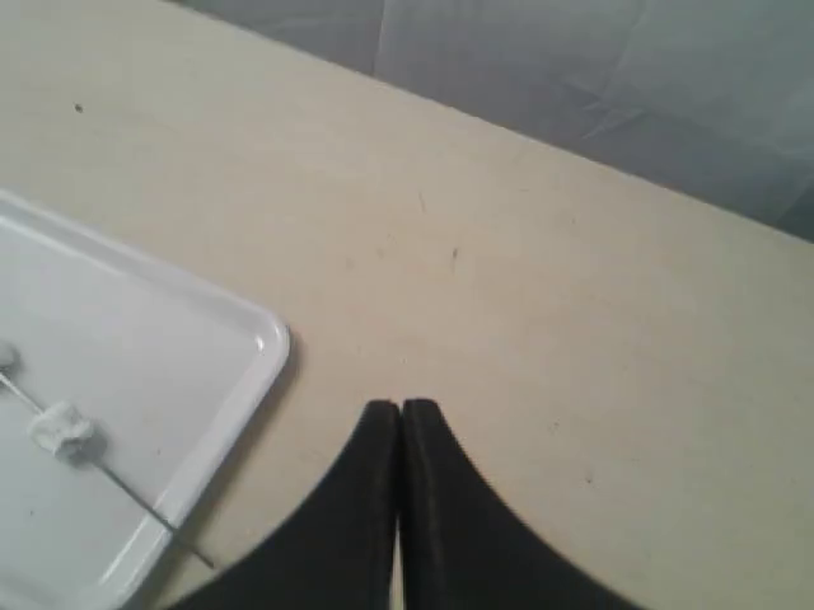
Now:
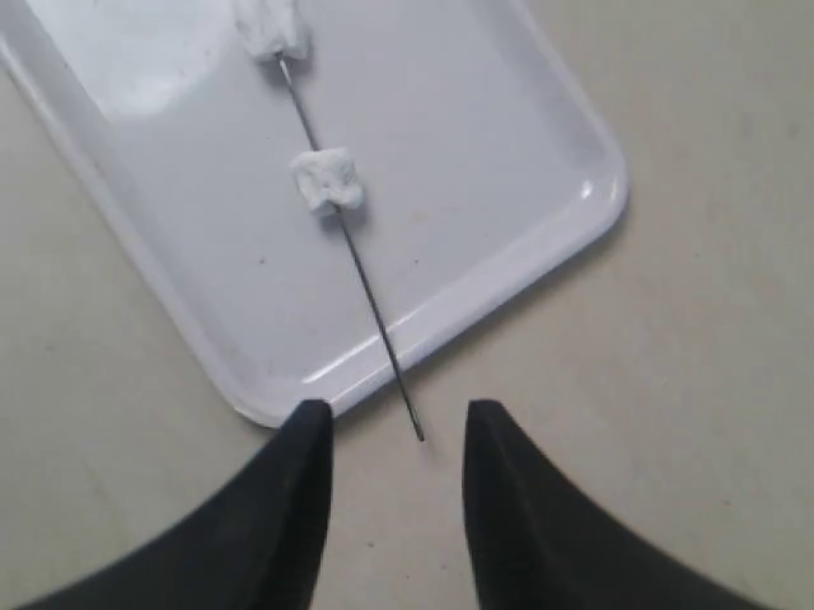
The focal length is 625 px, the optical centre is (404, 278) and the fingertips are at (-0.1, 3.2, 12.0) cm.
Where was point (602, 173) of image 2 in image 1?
[265, 328]
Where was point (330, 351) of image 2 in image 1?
[112, 547]
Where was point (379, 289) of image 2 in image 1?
[136, 484]
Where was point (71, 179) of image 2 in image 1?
out of view
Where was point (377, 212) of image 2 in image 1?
[112, 433]
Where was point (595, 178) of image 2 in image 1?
[262, 333]
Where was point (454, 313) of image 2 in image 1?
[201, 467]
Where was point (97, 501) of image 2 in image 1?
out of view
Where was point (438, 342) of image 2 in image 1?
[198, 492]
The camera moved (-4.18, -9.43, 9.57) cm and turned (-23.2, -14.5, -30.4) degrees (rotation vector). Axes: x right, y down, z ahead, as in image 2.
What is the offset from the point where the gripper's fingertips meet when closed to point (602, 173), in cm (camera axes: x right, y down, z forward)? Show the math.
Same point in image 1: (265, 328)
Lens distortion: small
Without the rotation = (265, 328) rotated by (23.2, 14.5, 30.4) degrees = (479, 40)
Shift in y = 40 - 173 = -133 px
Pixels from centre = 40 - 278 = -238 px
Depth = (focal length × move down - pixels from centre × move ahead) / shift = (625 × (-9.43) - (-238) × 9.57) / (-133) = (-5893.75 - (-2277.66)) / (-133) = -3616.09 / (-133) = 27.2 cm
Right of the camera = (x - centre x) × depth / focal length = (602 - 404) × 27.2 / 625 = 8.6 cm
Down from the camera = (y - centre y) × depth / focal length = (173 - 278) × 27.2 / 625 = -4.6 cm
Offset = (right, down, depth) - fingertips = (8.6, -4.6, 27.2) - (-0.1, 3.2, 12.0) = (8.7, -7.8, 15.2) cm
If I closed now, would that point be between the fingertips? no
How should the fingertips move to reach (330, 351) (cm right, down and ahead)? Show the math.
Same point in image 1: (112, 547)
Lens distortion: small
Without the rotation = (112, 547) rotated by (23.2, 14.5, 30.4) degrees = (271, 158)
Shift in y = 158 - 351 = -193 px
Pixels from centre = 158 - 278 = -120 px
Depth = (focal length × move down - pixels from centre × move ahead) / shift = (625 × (-9.43) - (-120) × 9.57) / (-193) = (-5893.75 - (-1148.4)) / (-193) = -4745.35 / (-193) = 24.6 cm
Right of the camera = (x - centre x) × depth / focal length = (330 - 404) × 24.6 / 625 = -2.9 cm
Down from the camera = (y - centre y) × depth / focal length = (351 - 278) × 24.6 / 625 = 2.9 cm
Offset = (right, down, depth) - fingertips = (-2.9, 2.9, 24.6) - (-0.1, 3.2, 12.0) = (-2.8, -0.3, 12.6) cm
If I closed now, would that point be between the fingertips? no
